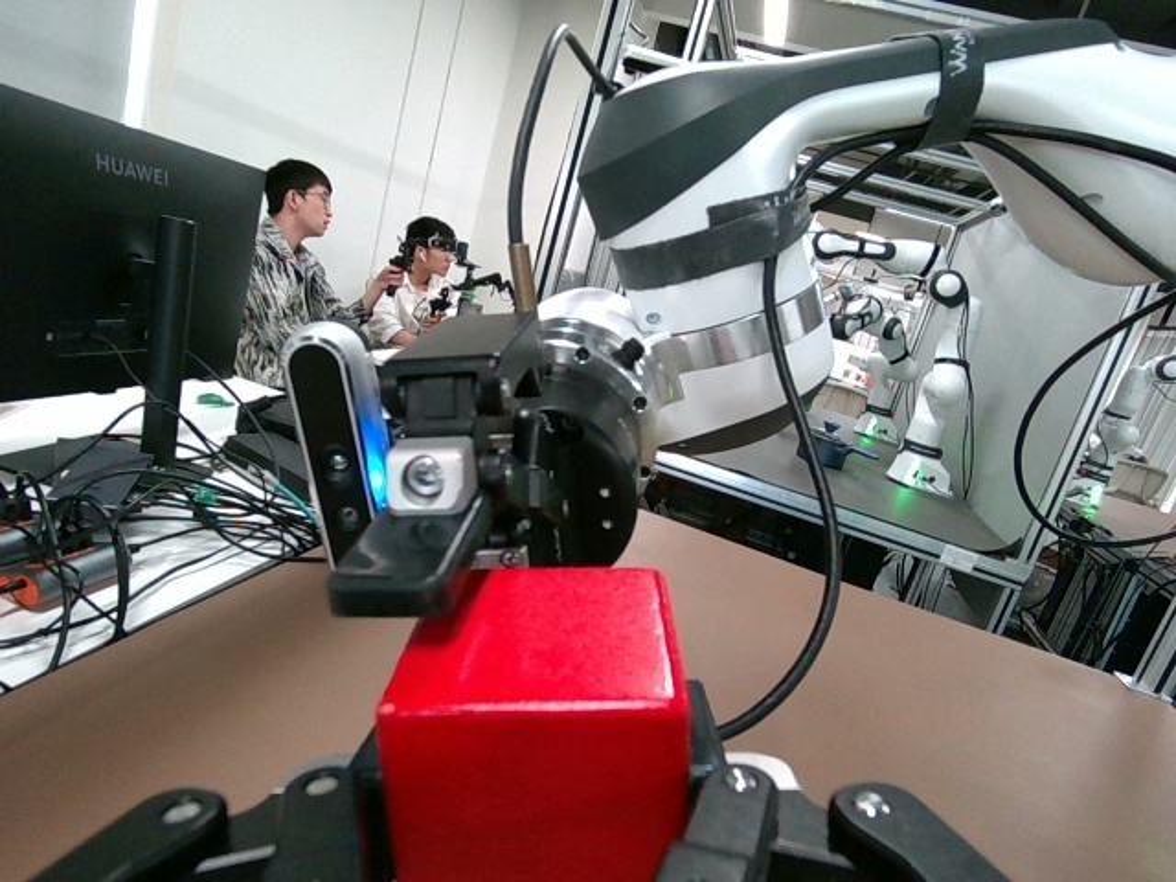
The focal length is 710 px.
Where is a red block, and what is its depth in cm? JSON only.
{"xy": [533, 726], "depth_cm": 10.9}
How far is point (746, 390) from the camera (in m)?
0.33
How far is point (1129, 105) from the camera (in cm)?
28.6
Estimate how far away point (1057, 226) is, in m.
0.32
